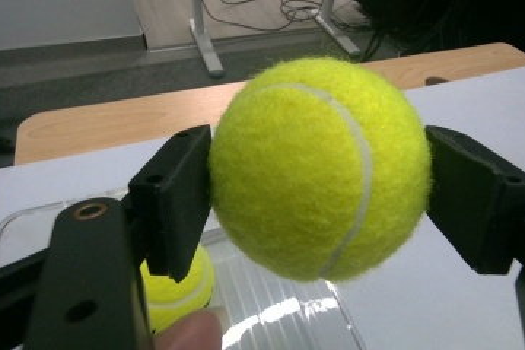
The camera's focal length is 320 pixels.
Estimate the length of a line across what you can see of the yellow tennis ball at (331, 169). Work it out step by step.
True size ≈ 6.7 cm
Endpoints: (210, 169), (430, 169)
Size in the image = 430 − 210 = 220 px
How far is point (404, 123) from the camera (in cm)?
9.0
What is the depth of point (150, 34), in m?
1.70
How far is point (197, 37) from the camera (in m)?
1.67
